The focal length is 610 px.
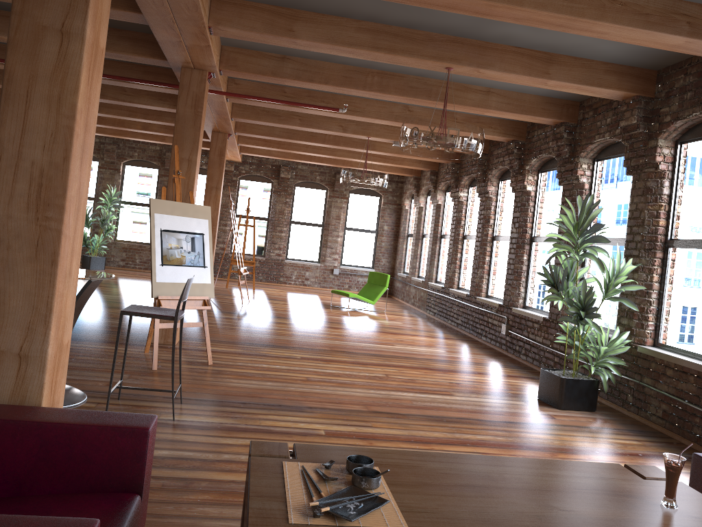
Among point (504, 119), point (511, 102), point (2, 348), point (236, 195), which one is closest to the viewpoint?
point (2, 348)

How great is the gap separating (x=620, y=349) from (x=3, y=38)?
23.5 feet

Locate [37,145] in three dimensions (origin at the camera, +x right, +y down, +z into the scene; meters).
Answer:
(-1.24, -0.36, 2.40)

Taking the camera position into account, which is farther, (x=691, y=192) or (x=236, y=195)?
(x=236, y=195)

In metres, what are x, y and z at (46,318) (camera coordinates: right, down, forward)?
(-1.21, 0.33, 2.41)

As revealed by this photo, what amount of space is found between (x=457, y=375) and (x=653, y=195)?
9.21ft

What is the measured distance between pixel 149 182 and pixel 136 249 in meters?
1.76

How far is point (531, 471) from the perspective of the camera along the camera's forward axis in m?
2.39

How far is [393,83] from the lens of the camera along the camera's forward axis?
7.10 m

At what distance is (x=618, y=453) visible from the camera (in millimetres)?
4603

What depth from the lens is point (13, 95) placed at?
2.38 meters

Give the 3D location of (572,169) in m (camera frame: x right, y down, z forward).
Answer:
(2.72, -0.80, 7.46)

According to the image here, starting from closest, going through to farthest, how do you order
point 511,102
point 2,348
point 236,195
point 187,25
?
1. point 2,348
2. point 187,25
3. point 511,102
4. point 236,195

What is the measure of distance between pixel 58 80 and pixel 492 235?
8.63 meters

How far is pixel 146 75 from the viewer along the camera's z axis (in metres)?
8.10

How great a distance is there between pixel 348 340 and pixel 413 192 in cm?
714

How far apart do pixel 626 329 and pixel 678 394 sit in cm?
93

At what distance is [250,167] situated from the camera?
52.3 feet

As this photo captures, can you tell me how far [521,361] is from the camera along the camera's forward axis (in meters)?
8.26

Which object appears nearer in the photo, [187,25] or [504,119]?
[187,25]

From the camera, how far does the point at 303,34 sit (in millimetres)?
5478

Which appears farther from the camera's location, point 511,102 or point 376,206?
point 376,206

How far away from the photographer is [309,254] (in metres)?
16.4
